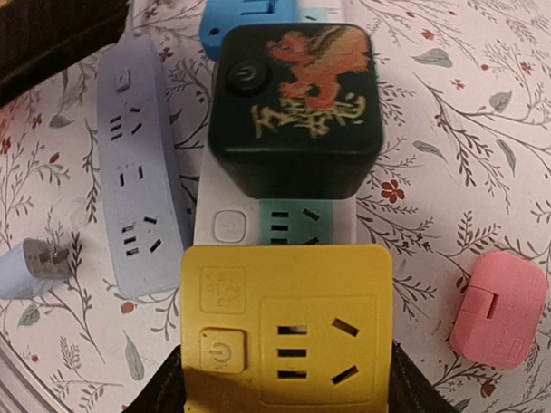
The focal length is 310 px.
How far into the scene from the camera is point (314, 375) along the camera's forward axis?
7.2cm

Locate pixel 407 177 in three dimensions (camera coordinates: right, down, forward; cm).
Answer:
(7.9, -1.7, 17.3)

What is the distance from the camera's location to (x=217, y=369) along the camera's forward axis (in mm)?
74

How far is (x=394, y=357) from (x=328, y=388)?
0.066ft

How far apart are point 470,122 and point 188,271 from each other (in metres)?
0.20

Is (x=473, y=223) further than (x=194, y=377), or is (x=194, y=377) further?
(x=473, y=223)

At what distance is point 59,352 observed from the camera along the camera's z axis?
164 mm

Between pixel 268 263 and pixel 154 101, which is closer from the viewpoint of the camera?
pixel 268 263

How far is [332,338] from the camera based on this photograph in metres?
0.07

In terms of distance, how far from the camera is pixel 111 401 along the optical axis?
15.5 centimetres

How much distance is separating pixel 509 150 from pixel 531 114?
4.8 centimetres

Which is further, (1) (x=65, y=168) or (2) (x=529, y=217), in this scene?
(1) (x=65, y=168)

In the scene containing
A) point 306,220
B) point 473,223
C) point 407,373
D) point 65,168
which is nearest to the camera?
point 407,373

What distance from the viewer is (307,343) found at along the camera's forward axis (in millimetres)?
74

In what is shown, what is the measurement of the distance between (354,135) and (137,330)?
16.4 cm

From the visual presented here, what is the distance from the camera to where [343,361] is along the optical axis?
7.2 centimetres

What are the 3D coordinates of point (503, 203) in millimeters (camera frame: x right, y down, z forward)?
(148, -1, 163)

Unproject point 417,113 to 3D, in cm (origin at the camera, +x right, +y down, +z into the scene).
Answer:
(9.3, -6.1, 18.1)

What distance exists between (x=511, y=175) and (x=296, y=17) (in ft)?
0.57

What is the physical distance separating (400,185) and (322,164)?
9.9cm

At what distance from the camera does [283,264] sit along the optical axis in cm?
7.8

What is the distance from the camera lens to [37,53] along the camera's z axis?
0.106ft

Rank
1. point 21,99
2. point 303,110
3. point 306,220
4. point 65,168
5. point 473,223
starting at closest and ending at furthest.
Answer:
point 303,110, point 306,220, point 473,223, point 65,168, point 21,99
